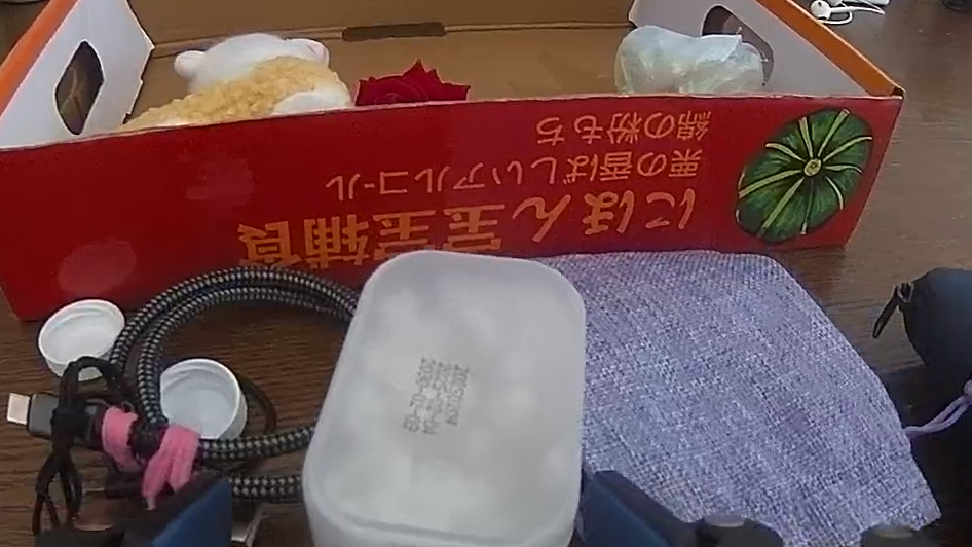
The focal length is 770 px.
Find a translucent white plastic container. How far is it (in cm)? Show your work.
Location: (444, 451)
Endpoints: (303, 467), (578, 479)
Apparent size = √((578 − 303)² + (479 − 467)²) = 275 px
Actual size ≈ 4.1 cm
Distance = focal length × actual size ÷ apparent size = 770 × 4.1 ÷ 275 = 11.5 cm
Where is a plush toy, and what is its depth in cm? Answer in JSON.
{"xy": [256, 75], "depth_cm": 25.4}
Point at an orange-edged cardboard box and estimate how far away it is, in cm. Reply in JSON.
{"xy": [547, 163], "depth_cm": 23.2}
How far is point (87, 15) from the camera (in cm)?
32.8
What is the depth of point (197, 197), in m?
0.22
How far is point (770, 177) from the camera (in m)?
0.25
